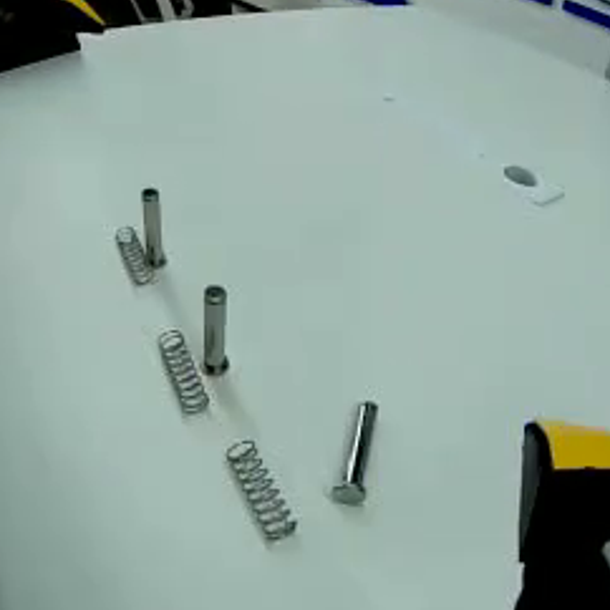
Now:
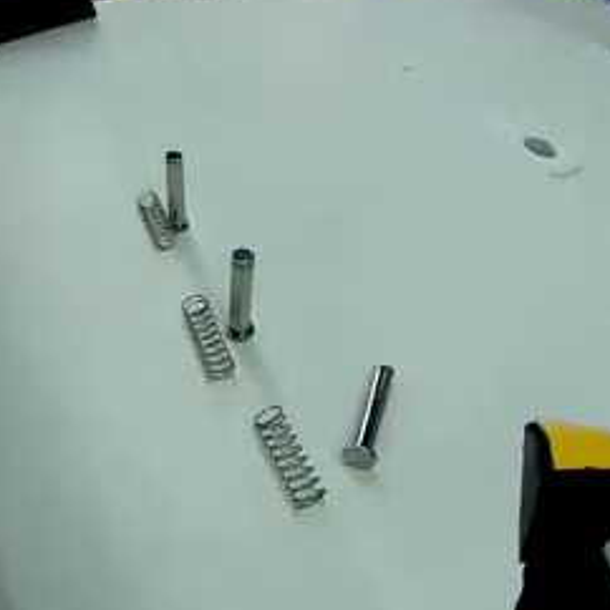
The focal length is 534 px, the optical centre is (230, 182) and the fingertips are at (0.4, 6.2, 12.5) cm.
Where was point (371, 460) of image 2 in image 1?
[360, 495]
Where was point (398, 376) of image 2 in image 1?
[381, 412]
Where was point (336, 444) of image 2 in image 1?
[324, 481]
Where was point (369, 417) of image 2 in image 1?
[356, 454]
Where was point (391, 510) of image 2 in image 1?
[378, 541]
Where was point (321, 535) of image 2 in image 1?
[298, 565]
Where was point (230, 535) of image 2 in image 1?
[210, 562]
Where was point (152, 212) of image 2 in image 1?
[130, 248]
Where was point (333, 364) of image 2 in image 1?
[312, 398]
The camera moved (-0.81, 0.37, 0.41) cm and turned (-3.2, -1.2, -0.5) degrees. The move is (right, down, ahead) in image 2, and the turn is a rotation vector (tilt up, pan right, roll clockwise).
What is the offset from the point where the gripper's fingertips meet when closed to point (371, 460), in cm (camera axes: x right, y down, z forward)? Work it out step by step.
Same point in image 1: (360, 495)
Lens distortion: too large to triangulate
Depth ≈ 21.9 cm
Right of the camera ≈ 6.6 cm
Down from the camera ≈ 13.0 cm
Offset = (right, down, depth) - fingertips = (6.6, 13.0, 21.9) - (0.4, 6.2, 12.5) = (6.2, 6.8, 9.4) cm
Is that point where the fingertips would close? no
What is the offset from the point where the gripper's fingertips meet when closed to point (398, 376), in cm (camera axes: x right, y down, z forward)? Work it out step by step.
Same point in image 1: (381, 412)
Lens distortion: too large to triangulate
Depth ≈ 26.8 cm
Right of the camera ≈ 9.2 cm
Down from the camera ≈ 10.6 cm
Offset = (right, down, depth) - fingertips = (9.2, 10.6, 26.8) - (0.4, 6.2, 12.5) = (8.8, 4.4, 14.3) cm
Is that point where the fingertips would close? no
